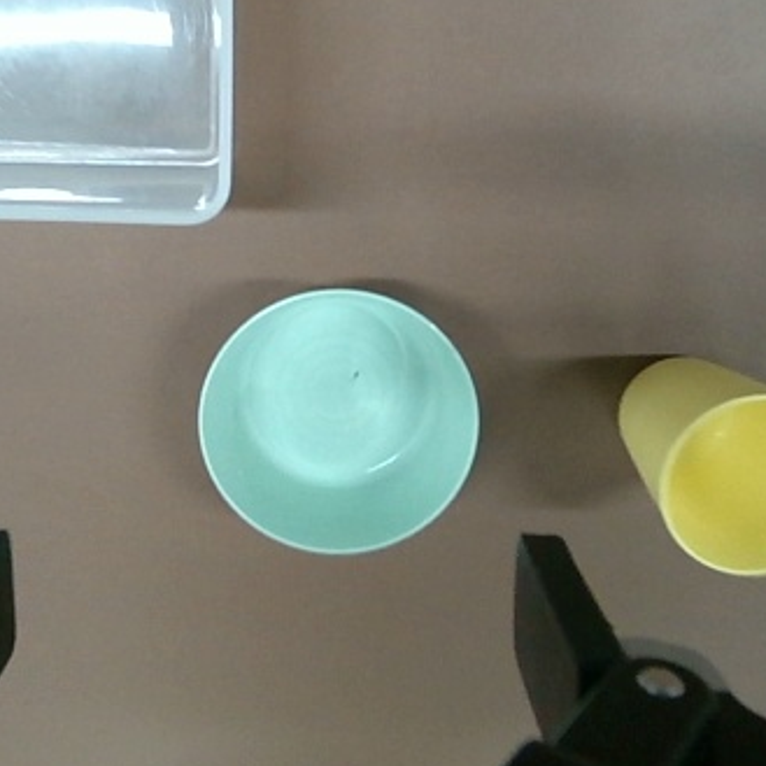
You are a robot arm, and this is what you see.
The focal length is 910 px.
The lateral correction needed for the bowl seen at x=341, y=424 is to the right.
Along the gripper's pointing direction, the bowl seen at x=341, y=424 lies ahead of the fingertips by 26.5 cm.
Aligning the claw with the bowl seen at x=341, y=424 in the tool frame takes 2.0 cm right and 4.5 cm down.
